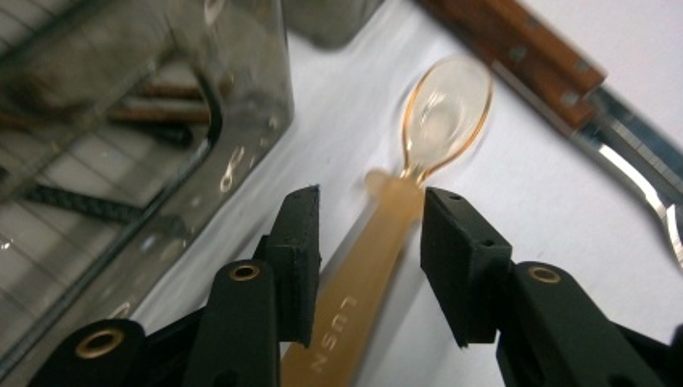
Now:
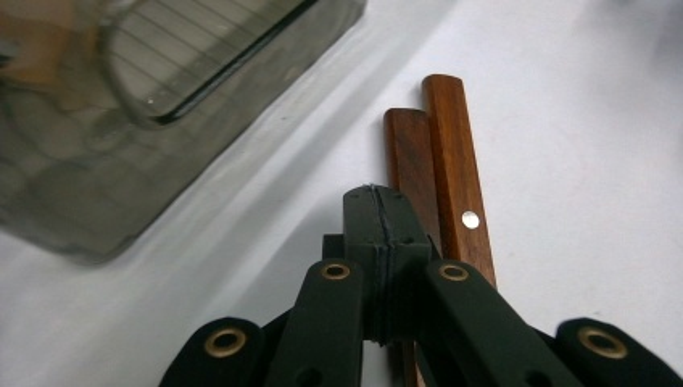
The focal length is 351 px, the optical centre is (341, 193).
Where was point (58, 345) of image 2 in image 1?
[324, 95]
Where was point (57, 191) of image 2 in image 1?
out of view
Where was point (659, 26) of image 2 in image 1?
out of view
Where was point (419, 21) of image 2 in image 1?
out of view
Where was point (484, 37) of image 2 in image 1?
out of view
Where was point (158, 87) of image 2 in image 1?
out of view
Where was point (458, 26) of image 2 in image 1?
out of view
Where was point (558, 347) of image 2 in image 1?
on the gripper
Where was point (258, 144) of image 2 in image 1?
out of view
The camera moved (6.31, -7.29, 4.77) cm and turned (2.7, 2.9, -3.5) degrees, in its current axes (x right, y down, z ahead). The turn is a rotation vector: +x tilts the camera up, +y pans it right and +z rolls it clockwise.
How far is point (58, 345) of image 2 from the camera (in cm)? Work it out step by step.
In image 1: (324, 95)
Lens distortion: small
Corrected for the turn = (324, 95) rotated by (-2.7, -2.9, 3.5) degrees = (312, 111)
Disparity in x = 312 - 58 = 254 px
Pixels from centre = 312 - 341 = -29 px
Depth = (focal length × move right - pixels from centre × move ahead) / disparity = (351 × 6.31 - (-29) × 4.77) / 254 = (2214.81 - (-138.33)) / 254 = 2353.14 / 254 = 9.3 cm
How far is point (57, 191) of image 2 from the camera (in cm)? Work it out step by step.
In image 1: out of view, so can't triangulate
Estimated depth ≈ 7.1 cm
